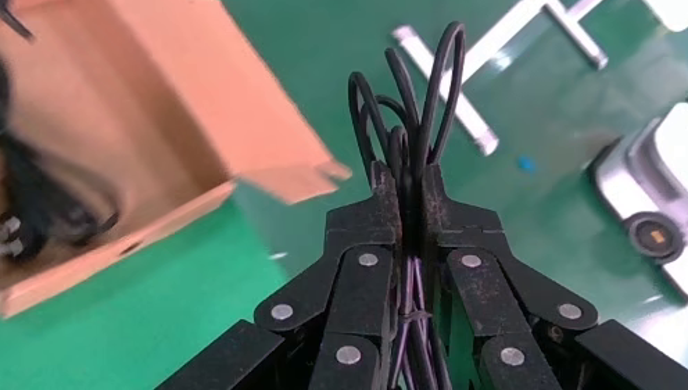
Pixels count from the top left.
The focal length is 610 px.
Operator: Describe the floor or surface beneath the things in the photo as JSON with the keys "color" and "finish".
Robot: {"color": "green", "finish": "smooth and partly shiny"}
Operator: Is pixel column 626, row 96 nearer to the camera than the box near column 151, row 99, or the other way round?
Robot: box near column 151, row 99
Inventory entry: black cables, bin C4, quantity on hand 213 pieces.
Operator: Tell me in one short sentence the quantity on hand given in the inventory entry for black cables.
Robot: The inventory entry gives 213 pieces on hand.
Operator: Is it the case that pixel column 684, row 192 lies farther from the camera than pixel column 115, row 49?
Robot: Yes.
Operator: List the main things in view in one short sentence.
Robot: In view are a black gripper holding a looped black cable, an open cardboard box with black cables in it, a white frame-like stand, and part of a white and grey device.
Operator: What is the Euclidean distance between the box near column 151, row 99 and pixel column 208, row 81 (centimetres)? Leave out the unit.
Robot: 6.6
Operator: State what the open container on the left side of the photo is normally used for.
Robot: A cardboard box like this is normally used for storing, packing or shipping items.
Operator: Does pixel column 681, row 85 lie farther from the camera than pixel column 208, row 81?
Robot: Yes.
